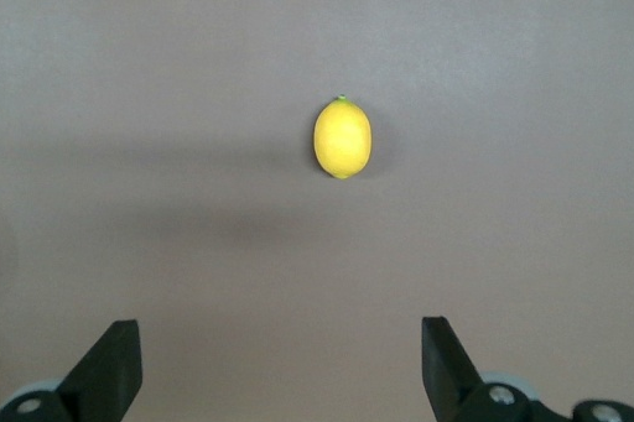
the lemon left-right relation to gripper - right
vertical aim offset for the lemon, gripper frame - up by 4 cm
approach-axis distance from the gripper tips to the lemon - 35 cm
